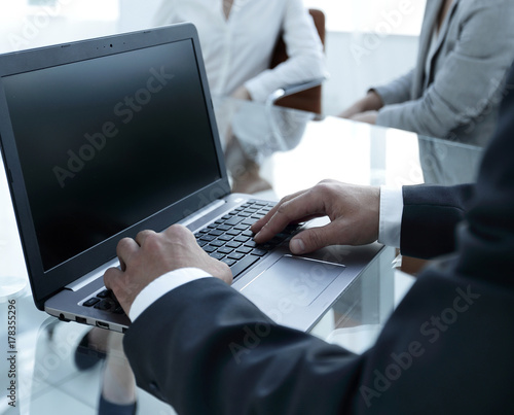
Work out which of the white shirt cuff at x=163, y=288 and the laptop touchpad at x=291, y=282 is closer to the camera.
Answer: It's the white shirt cuff.
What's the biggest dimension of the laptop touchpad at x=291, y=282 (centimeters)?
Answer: It's 12.5cm long.
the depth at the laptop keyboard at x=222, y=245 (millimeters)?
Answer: Somewhere near 1133mm.
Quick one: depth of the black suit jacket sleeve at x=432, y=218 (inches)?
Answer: The depth is 43.8in.
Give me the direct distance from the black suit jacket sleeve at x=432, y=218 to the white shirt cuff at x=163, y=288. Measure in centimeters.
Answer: Roughly 40.6cm in a straight line.
